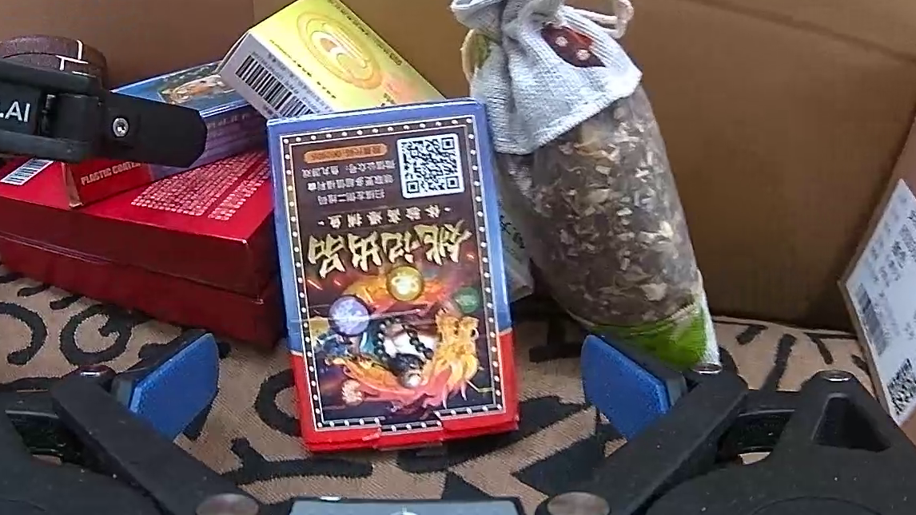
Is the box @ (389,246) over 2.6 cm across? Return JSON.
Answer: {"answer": true}
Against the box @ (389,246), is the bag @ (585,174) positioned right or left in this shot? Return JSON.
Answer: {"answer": "right"}
